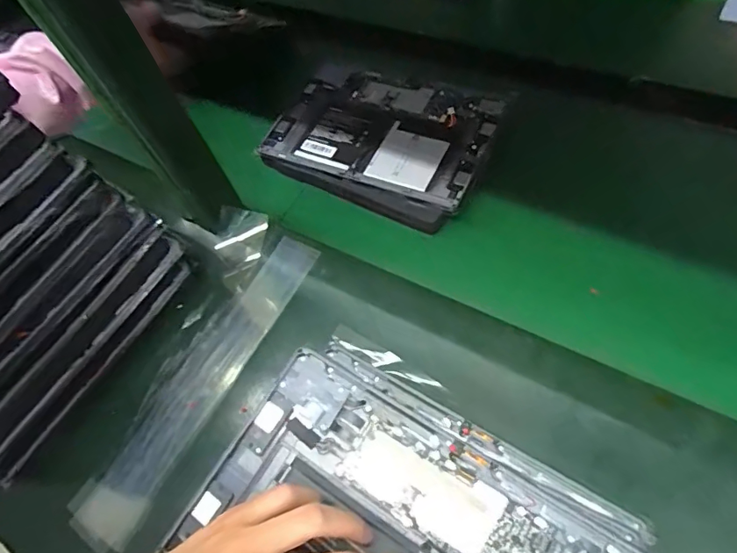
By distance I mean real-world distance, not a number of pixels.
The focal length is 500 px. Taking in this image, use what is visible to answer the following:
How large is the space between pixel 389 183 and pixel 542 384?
251 mm

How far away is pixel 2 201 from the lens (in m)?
0.344

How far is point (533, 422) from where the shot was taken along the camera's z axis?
0.414 meters

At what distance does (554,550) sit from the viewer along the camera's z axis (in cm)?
27.2

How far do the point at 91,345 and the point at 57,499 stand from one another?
6.71 inches

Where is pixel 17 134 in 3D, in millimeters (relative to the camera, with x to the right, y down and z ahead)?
(-241, -97, 341)

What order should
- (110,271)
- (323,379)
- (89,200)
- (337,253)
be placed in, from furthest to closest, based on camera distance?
(337,253) → (110,271) → (89,200) → (323,379)

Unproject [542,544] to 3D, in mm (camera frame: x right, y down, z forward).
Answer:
(97, 149, 275)

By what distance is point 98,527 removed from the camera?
43.9 cm

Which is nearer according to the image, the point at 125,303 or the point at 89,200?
the point at 89,200

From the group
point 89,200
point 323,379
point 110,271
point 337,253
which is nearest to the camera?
point 323,379

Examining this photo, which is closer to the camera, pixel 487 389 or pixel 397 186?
pixel 487 389

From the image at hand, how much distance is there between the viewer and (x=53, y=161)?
364 mm

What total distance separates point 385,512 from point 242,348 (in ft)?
0.823

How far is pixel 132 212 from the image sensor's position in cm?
43.5

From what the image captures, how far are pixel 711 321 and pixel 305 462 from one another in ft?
1.157

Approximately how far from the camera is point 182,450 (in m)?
0.459

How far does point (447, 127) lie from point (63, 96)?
17.62 inches

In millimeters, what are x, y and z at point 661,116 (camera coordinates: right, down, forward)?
(333, -182, 565)

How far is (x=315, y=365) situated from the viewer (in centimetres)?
34.9

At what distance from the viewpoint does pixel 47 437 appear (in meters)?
0.465

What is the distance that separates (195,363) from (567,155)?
0.495 meters

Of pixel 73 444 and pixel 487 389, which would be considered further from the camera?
pixel 73 444
